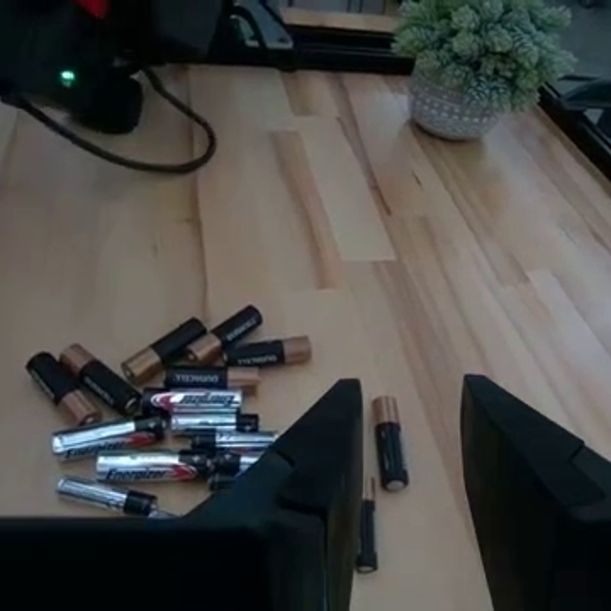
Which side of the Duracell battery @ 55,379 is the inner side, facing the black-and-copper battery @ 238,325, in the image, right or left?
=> right
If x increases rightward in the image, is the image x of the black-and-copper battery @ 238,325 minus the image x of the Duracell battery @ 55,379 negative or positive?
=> positive
